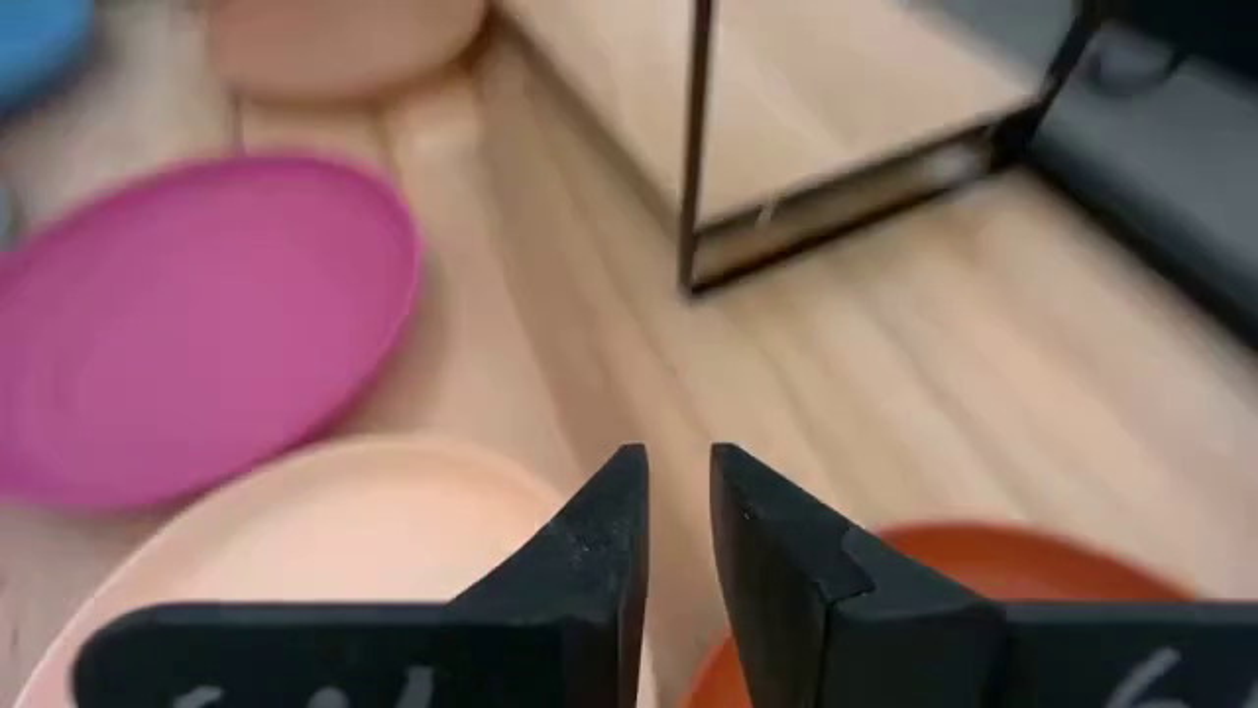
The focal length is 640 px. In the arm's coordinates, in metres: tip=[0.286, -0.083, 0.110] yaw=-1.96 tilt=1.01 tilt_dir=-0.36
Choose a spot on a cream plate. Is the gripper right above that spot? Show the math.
Cream plate: at (337, 531)
Where the gripper would land: (669, 643)
Offset right in the picture ≈ -0.119 m
Offset up in the picture ≈ 0.038 m
Picture right, in the arm's axes = (cos(yaw), sin(yaw)) = (cos(-1.96), sin(-1.96)) = (-0.379, -0.925)
Picture up, in the arm's axes = (-sin(yaw), cos(yaw)) = (0.925, -0.379)
Move = offset right × picture right + offset up × picture up = -0.119 × (-0.379, -0.925) + 0.038 × (0.925, -0.379) = (0.080, 0.096) m
New position = tip + move = (0.286, -0.083) + (0.080, 0.096) = (0.366, 0.013) m
Distance to move = √(0.080² + 0.096²) = 0.125 m
Lined up (within 0.02 m)? 0.125 ≥ 0.02, so no
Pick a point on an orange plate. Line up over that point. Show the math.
Orange plate: at (983, 573)
Where the gripper would land: (669, 643)
Offset right in the picture ≈ 0.103 m
Offset up in the picture ≈ 0.018 m
Picture right, in the arm's axes = (cos(yaw), sin(yaw)) = (cos(-1.96), sin(-1.96)) = (-0.379, -0.925)
Picture up, in the arm's axes = (-sin(yaw), cos(yaw)) = (0.925, -0.379)
Move = offset right × picture right + offset up × picture up = 0.103 × (-0.379, -0.925) + 0.018 × (0.925, -0.379) = (-0.022, -0.102) m
New position = tip + move = (0.286, -0.083) + (-0.022, -0.102) = (0.264, -0.185) m
Distance to move = √((-0.022)² + (-0.102)²) = 0.104 m
Lined up to begin with (within 0.02 m)? 0.104 ≥ 0.02, so no
